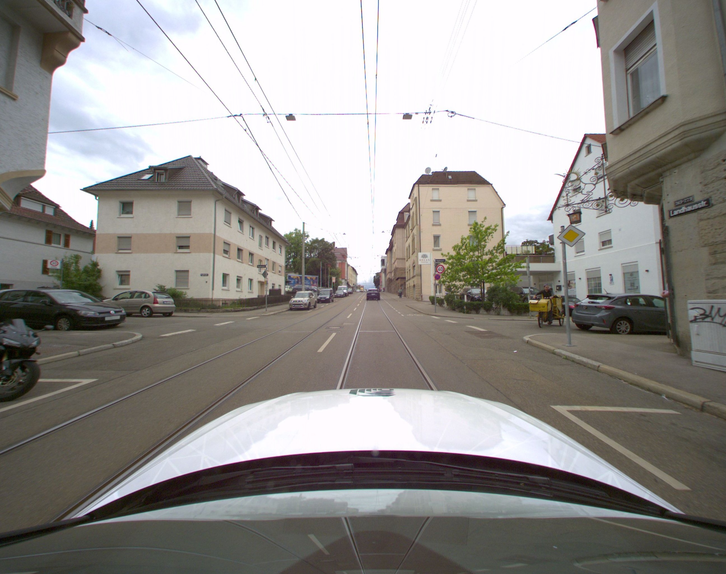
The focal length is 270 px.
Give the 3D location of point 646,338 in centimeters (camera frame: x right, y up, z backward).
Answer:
(779, -145, -761)

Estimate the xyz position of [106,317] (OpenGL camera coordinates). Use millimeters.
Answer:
(-9361, -1115, -9704)

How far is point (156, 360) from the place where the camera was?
5.89 meters

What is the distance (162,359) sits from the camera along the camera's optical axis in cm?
592

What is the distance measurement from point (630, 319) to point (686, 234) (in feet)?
17.1

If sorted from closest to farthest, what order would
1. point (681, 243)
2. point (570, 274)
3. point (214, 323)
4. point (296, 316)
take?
point (681, 243), point (214, 323), point (296, 316), point (570, 274)

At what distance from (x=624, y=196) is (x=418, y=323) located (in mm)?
8023

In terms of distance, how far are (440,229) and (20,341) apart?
35.3m

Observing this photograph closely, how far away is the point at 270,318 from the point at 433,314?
988 centimetres

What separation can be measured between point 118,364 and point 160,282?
19991 mm

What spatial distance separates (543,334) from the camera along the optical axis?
8.41 m

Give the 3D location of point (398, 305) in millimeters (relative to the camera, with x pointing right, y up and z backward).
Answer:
(3081, -2007, -27507)

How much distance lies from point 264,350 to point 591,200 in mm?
9364

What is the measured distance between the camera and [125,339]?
768 centimetres

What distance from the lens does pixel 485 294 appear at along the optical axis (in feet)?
66.7

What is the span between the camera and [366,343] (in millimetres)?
7846

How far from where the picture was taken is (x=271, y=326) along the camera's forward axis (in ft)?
38.2

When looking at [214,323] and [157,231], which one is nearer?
[214,323]

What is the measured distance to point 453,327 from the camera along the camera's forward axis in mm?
10690

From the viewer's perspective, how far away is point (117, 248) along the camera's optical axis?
72.8ft

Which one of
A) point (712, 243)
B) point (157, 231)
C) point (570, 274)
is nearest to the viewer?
point (712, 243)

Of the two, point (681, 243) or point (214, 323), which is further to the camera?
point (214, 323)
